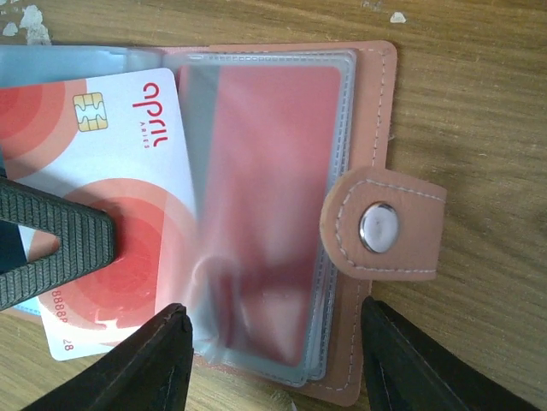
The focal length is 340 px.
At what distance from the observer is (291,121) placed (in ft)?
0.322

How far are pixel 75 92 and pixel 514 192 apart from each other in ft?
0.423

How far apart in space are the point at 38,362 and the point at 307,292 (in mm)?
117

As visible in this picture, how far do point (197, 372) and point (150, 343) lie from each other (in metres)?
0.050

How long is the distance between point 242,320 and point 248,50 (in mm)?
84

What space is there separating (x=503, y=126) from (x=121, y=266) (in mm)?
118

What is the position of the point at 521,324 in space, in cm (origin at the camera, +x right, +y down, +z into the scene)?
(6.5, 3.1, 8.7)

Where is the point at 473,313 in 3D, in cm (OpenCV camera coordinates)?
(5.4, 2.9, 9.0)

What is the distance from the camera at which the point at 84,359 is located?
0.127 meters

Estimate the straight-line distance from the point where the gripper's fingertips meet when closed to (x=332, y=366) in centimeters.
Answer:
2.1

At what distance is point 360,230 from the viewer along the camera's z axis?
0.069m

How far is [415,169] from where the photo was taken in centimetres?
9.4

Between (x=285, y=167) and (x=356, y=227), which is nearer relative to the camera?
(x=356, y=227)

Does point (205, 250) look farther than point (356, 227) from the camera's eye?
Yes

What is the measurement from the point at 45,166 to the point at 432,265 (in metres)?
0.114

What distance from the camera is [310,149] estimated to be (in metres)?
0.096

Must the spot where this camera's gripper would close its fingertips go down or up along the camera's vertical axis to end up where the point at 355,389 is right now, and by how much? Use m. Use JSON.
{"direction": "down", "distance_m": 0.020}

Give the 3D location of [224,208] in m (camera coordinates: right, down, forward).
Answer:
(-0.015, 0.001, 0.102)

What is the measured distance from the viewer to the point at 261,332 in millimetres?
100

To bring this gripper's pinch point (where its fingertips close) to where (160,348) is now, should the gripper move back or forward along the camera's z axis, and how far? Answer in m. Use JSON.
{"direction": "back", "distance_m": 0.021}

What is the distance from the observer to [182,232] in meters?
0.104

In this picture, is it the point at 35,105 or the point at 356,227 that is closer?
the point at 356,227

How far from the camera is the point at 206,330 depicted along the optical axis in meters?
0.104

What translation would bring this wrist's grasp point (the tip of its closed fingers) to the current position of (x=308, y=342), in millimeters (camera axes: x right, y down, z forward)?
(10, 7, 2)

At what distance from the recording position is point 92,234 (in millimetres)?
99
